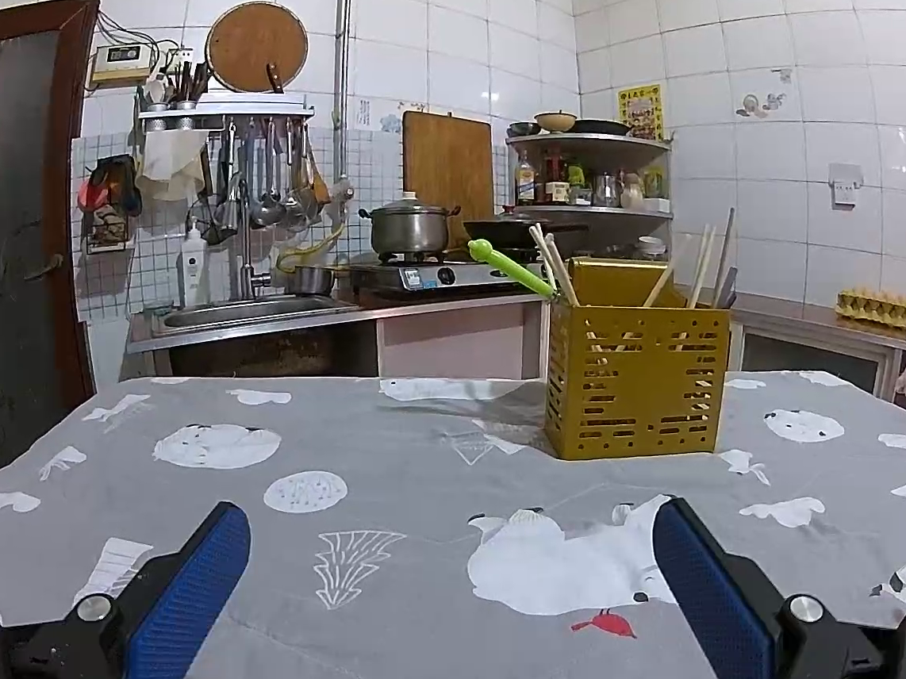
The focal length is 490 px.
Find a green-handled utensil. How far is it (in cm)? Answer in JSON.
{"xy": [481, 248], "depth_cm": 39.2}
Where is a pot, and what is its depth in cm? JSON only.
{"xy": [406, 227], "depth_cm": 143.6}
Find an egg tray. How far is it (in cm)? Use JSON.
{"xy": [851, 305], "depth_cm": 119.7}
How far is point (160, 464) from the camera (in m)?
0.361
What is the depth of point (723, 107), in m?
1.648
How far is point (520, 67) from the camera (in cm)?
200.6
